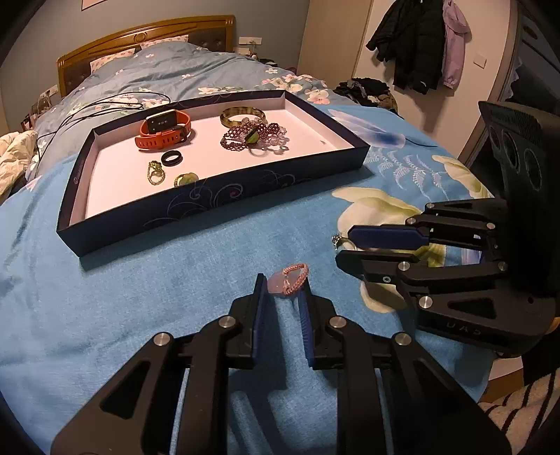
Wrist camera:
(1) What distance separates the surface at x=196, y=66 from the camera?
A: 0.884 m
B: 0.552 m
Solution: A
(2) Depth of the surface at x=310, y=148 from the viewer?
A: 0.389 m
B: 0.242 m
Solution: B
(3) i need the depth for the surface at x=366, y=370
A: 0.051 m
B: 0.102 m
Solution: A
(4) How distant is the surface at x=187, y=73 from the surface at x=196, y=66?
A: 0.104 m
B: 0.175 m
C: 0.294 m
Solution: A
(5) Work out whether the surface at x=187, y=73 or the surface at x=196, y=140 is the more distant one.
A: the surface at x=187, y=73
B: the surface at x=196, y=140
Solution: A
